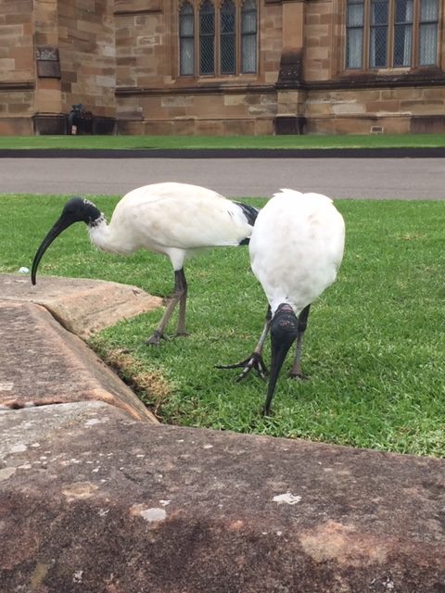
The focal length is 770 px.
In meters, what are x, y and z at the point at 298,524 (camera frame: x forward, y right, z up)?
(1.72, 0.17, -0.51)

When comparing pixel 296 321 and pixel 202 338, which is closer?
pixel 296 321

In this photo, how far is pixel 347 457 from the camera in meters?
2.06

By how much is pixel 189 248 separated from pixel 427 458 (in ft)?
7.54

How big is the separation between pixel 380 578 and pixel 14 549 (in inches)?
33.1

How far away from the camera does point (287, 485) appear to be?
190cm

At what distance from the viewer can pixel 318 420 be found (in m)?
2.87

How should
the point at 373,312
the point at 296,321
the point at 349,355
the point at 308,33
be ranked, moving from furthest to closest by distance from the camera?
the point at 308,33, the point at 373,312, the point at 349,355, the point at 296,321

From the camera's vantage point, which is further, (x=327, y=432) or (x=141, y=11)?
(x=141, y=11)

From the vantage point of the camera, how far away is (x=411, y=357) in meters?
3.51

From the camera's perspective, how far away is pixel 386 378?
10.8 feet

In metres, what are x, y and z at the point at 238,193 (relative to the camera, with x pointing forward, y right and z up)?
(10.95, 0.23, 1.48)

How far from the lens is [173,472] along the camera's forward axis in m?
1.99

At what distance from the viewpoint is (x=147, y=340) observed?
13.1 ft

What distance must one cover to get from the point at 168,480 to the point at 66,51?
26.2 m

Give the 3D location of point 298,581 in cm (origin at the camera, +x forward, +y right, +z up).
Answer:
(163, 16, -61)

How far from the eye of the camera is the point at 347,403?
303 cm

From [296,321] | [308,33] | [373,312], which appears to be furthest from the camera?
[308,33]

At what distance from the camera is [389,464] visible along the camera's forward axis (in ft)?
6.59

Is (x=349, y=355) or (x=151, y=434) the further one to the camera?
(x=349, y=355)

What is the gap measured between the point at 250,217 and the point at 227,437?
2122 mm

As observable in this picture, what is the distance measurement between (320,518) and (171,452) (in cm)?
51

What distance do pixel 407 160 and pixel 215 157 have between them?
4451mm
